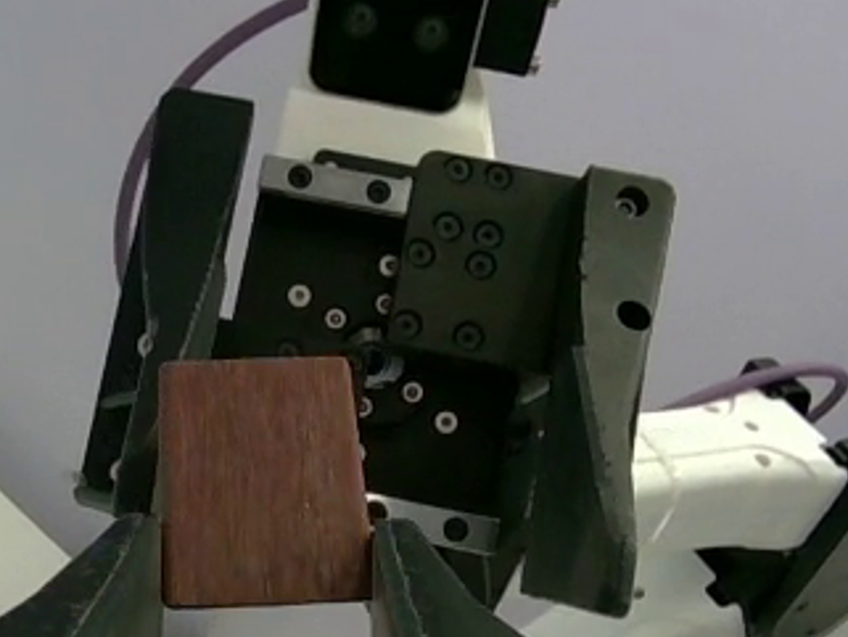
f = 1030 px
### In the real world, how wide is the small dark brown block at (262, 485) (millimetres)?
30

